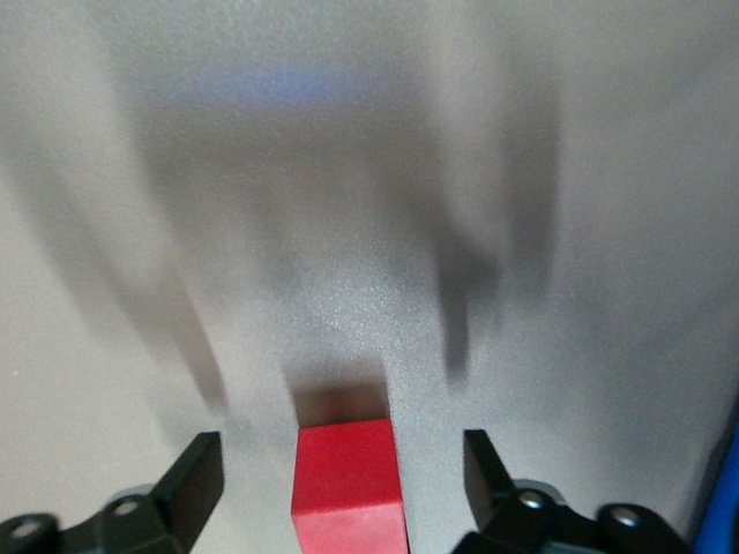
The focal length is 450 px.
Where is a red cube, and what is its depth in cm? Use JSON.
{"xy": [346, 484], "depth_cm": 14.0}
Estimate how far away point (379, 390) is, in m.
0.16
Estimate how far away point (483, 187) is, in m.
0.13
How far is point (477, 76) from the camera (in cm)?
11.7
